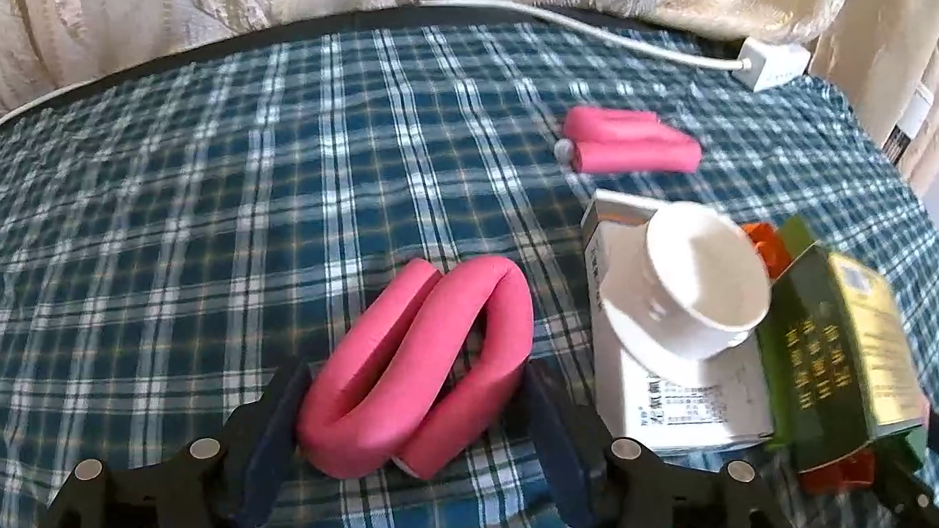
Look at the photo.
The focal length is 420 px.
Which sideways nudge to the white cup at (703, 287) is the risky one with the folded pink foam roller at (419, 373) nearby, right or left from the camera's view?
left
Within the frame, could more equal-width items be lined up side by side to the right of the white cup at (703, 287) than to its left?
no
